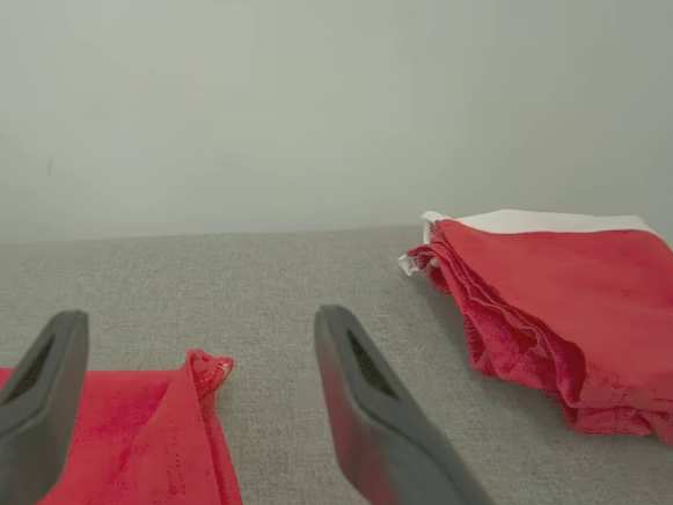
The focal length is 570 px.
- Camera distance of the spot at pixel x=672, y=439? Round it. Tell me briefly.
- The spot at pixel x=672, y=439 lies at roughly 10in from the camera.
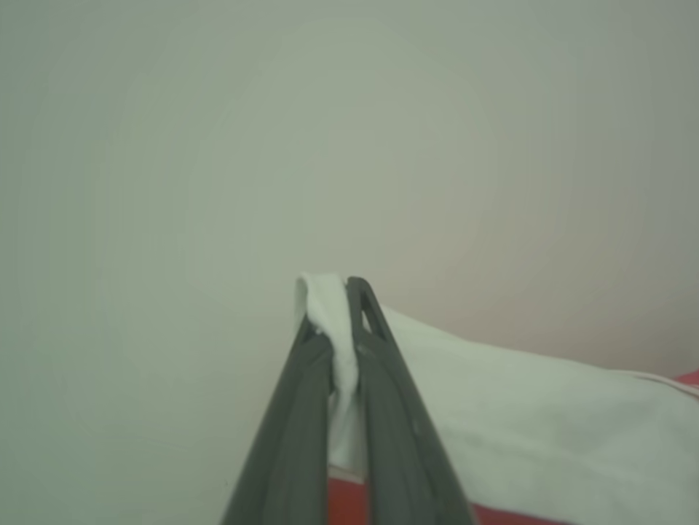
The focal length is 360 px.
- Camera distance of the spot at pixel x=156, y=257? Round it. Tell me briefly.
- The spot at pixel x=156, y=257 lies at roughly 9in from the camera.
